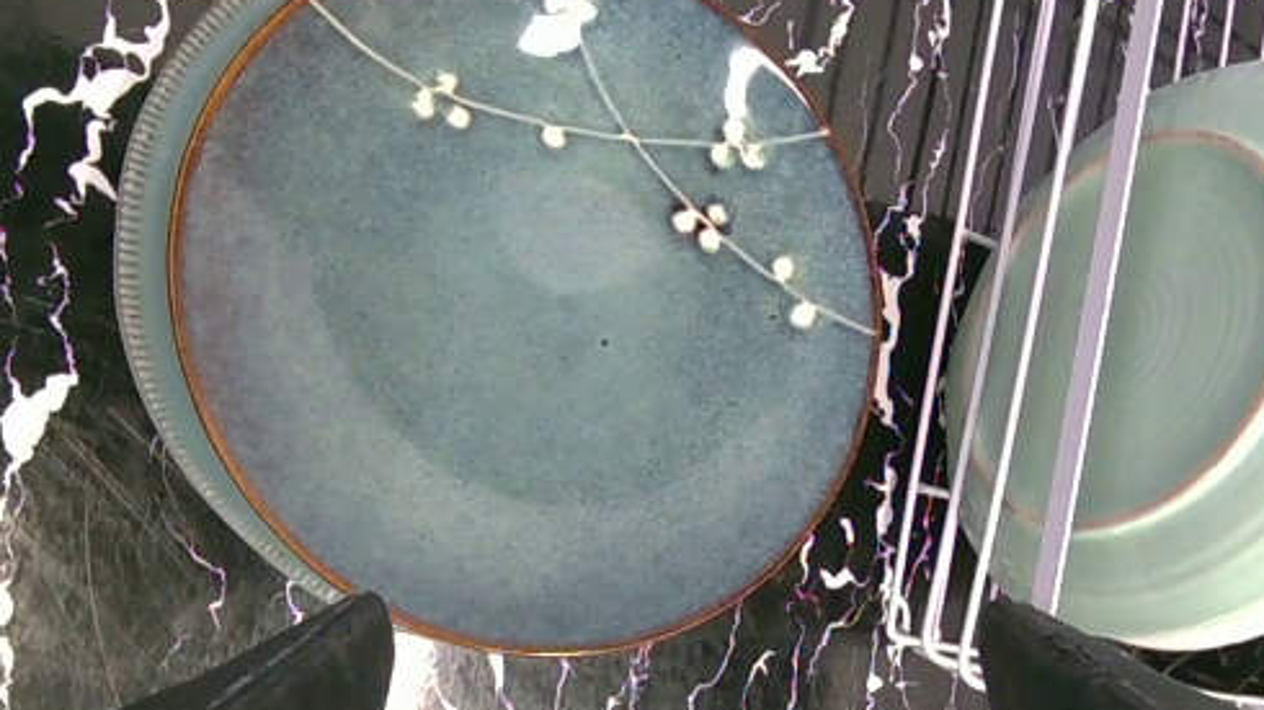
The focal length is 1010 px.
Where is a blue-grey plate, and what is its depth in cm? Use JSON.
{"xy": [499, 287], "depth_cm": 30.4}
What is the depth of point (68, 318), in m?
0.28
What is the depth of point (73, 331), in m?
0.28
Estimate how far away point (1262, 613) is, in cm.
29.3
